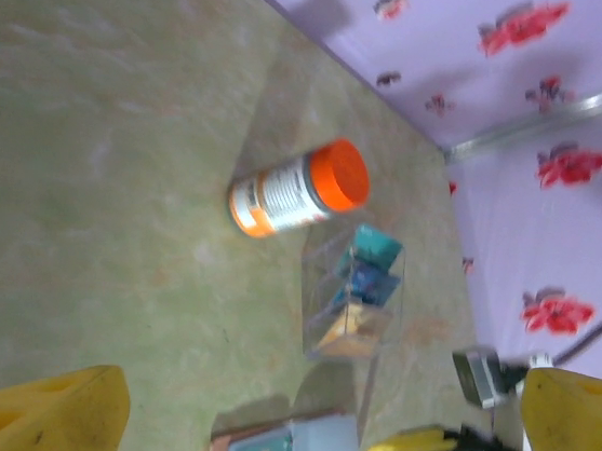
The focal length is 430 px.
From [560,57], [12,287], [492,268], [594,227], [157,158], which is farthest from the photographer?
[492,268]

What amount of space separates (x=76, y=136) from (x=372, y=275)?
27.3cm

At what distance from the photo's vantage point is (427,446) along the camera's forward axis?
0.296 meters

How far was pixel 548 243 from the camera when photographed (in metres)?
0.777

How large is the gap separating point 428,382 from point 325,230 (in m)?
0.280

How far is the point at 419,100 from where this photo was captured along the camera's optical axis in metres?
0.738

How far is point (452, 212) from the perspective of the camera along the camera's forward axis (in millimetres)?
847

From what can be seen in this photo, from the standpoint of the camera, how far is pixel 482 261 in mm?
851

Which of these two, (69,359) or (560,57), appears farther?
(560,57)

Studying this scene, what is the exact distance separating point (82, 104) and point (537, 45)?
2.077 ft

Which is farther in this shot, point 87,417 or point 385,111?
point 385,111

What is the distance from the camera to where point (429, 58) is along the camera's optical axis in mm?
635

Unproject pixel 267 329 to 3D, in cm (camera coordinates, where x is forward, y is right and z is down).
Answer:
(35.8, -2.8, 8.8)

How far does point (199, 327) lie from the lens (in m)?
0.305

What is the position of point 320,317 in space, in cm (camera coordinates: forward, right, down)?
(39.3, 1.8, 8.6)

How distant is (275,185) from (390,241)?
0.536 feet

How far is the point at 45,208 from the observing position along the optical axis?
0.805 ft
